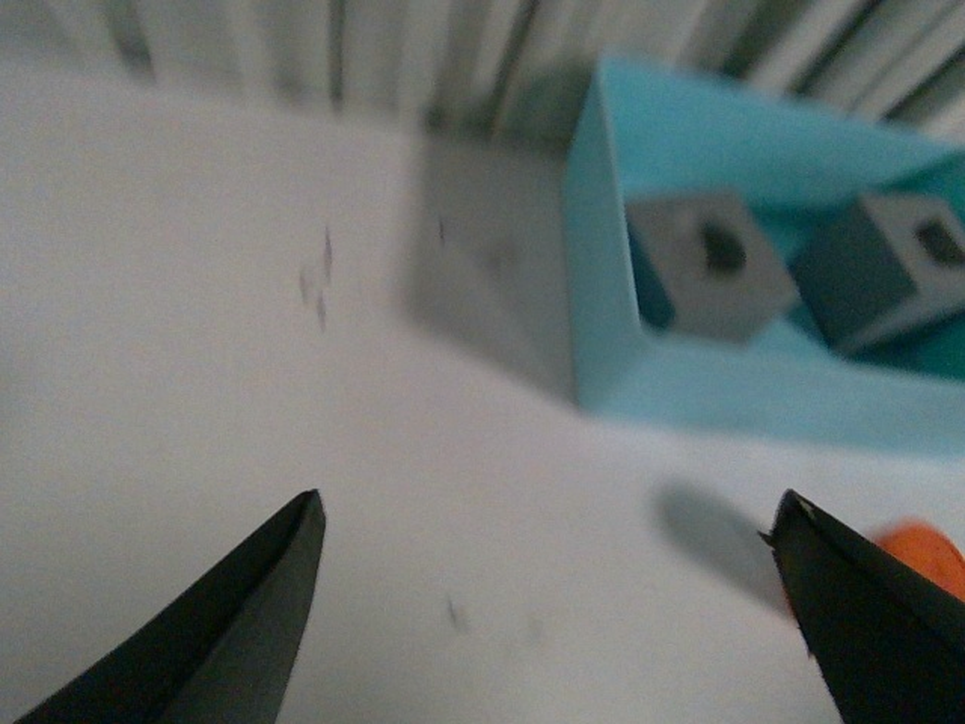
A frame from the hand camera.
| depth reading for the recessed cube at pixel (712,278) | 36.4 centimeters |
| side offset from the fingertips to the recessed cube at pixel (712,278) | 13.1 centimeters to the right |
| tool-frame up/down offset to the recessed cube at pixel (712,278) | 6.4 centimeters down |
